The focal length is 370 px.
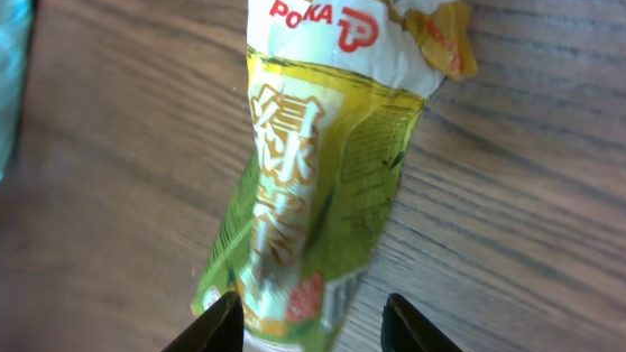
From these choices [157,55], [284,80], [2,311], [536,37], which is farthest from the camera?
[2,311]

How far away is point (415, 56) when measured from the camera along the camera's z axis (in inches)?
3.65

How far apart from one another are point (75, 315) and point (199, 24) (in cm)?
21.4

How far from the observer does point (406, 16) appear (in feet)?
0.295

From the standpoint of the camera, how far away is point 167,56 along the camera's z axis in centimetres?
15.7

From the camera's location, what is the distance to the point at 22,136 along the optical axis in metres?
0.207

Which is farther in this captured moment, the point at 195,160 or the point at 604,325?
the point at 195,160

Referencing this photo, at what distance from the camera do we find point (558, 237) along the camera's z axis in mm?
123

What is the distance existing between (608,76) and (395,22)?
0.070m

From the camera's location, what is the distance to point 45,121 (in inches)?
7.73

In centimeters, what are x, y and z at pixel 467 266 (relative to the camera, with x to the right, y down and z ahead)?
(5.8, 3.4, 13.7)

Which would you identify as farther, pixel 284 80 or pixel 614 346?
pixel 614 346

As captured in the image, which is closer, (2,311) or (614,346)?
(614,346)

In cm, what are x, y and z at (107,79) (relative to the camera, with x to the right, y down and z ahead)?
(-9.8, -4.6, 17.2)

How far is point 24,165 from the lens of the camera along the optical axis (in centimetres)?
21.4

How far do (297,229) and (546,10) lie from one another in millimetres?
97

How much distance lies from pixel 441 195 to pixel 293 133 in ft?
0.229

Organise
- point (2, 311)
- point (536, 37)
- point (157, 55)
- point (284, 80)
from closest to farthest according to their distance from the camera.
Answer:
1. point (284, 80)
2. point (536, 37)
3. point (157, 55)
4. point (2, 311)

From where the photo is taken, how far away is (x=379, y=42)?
0.274 feet

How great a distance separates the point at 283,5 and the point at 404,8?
30mm

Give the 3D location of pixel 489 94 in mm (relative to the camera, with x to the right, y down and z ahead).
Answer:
(57, -26, 118)

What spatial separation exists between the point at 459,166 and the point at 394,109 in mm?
41

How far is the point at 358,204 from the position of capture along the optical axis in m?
0.120
